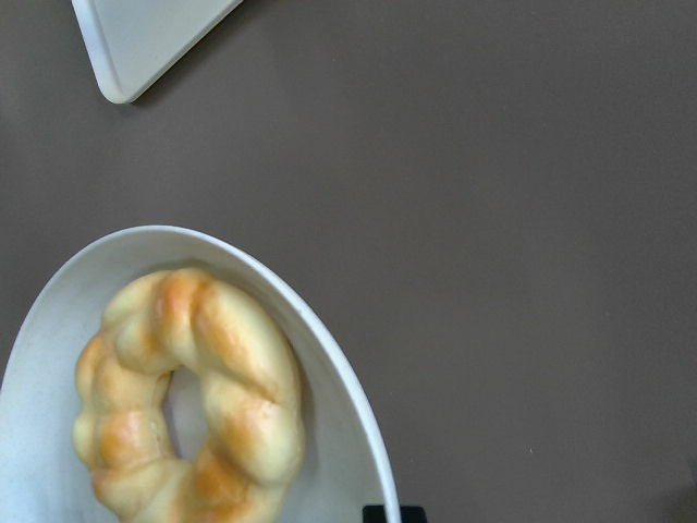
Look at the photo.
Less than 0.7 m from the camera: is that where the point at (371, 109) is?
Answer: yes
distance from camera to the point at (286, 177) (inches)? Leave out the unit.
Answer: 14.9
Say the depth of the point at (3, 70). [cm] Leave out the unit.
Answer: 57.1
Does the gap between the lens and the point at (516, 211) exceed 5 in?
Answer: yes
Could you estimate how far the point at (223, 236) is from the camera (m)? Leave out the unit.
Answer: 0.415
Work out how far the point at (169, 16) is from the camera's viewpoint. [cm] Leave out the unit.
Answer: 42.2
